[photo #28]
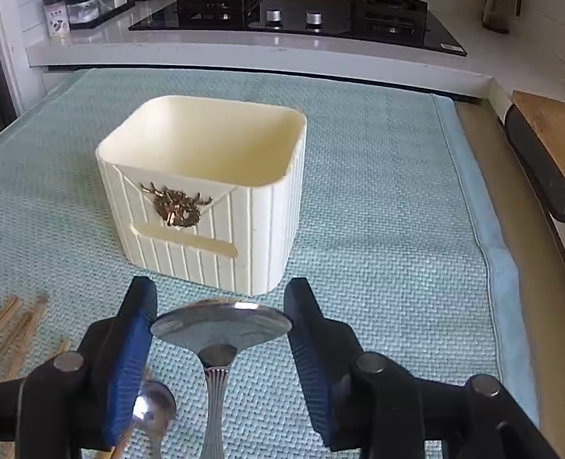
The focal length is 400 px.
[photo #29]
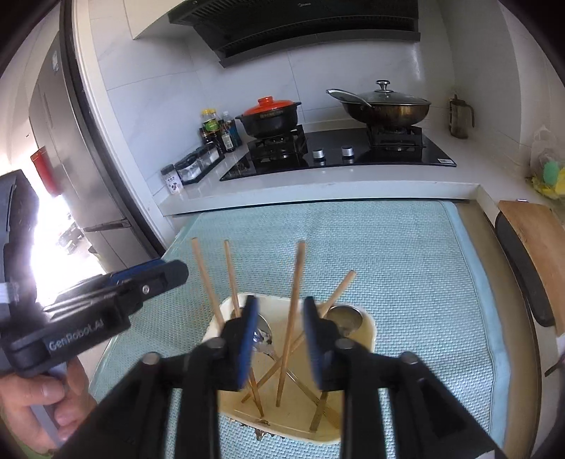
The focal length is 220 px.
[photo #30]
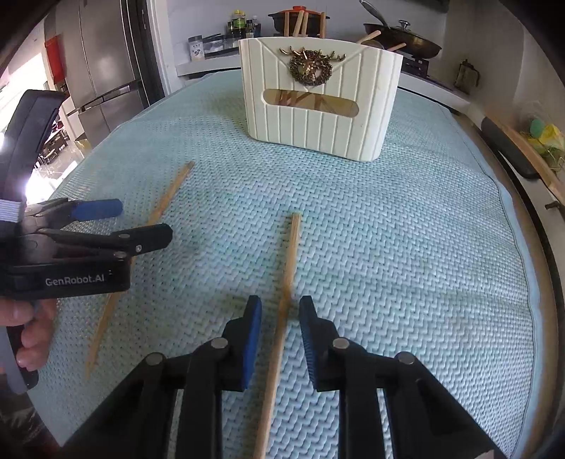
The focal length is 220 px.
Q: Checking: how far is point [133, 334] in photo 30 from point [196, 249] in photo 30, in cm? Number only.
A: 7.7
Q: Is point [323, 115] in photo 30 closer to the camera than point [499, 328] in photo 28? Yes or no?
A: Yes.
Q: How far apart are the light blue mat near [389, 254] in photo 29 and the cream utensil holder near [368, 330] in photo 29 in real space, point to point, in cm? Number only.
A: 24.8
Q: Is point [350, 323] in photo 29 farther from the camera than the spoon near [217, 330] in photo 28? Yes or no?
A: Yes.
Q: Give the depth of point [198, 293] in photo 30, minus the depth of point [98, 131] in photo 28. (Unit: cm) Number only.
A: -42.5
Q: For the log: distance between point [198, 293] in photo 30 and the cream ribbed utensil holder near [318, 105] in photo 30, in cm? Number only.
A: 19.2
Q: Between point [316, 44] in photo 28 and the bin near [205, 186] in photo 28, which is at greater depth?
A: point [316, 44] in photo 28
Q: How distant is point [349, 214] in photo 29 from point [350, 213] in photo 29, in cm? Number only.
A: 0.5
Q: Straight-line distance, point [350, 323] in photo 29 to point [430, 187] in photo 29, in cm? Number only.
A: 43.7
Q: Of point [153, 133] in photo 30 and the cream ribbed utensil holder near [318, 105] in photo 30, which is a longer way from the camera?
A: point [153, 133] in photo 30
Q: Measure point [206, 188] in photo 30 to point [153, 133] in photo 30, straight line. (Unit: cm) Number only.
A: 21.6
